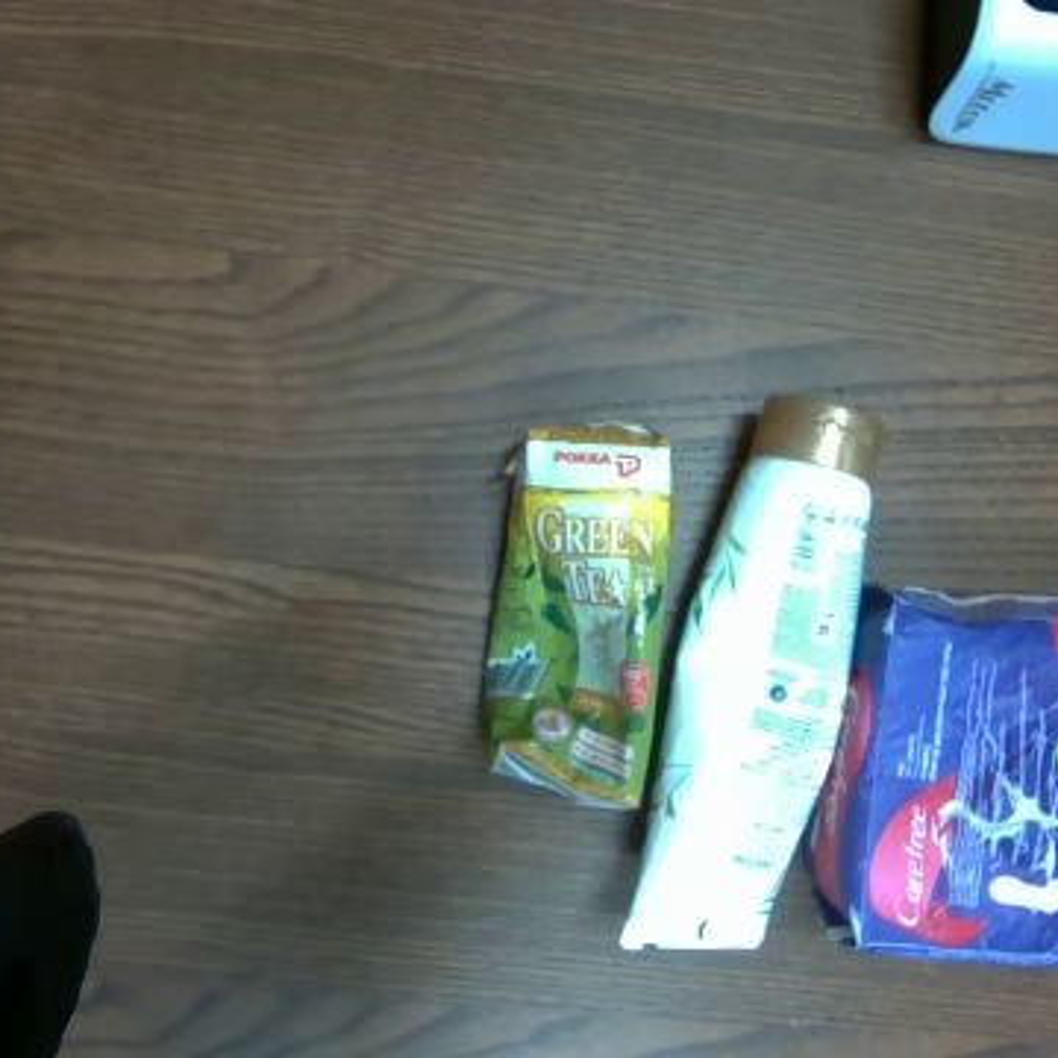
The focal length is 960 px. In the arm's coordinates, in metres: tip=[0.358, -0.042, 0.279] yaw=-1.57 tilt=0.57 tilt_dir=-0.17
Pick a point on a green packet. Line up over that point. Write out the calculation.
Green packet: pixel (580, 615)
Where the gripper would land: (498, 696)
Offset right in the picture ≈ 0.028 m
Offset up in the picture ≈ 0.030 m
Picture right, in the arm's axes = (cos(yaw), sin(yaw)) = (cos(-1.57), sin(-1.57)) = (0.001, -1.000)
Picture up, in the arm's axes = (-sin(yaw), cos(yaw)) = (1.000, 0.001)
Move = offset right · picture right + offset up · picture up = 0.028 · (0.001, -1.000) + 0.030 · (1.000, 0.001) = (0.030, -0.028) m
Target = tip + move = (0.358, -0.042) + (0.030, -0.028) = (0.388, -0.070) m
Length of the move = √(0.030² + (-0.028)²) = 0.041 m
Lined up to begin with (within 0.02 m)? 0.041 ≥ 0.02, so no
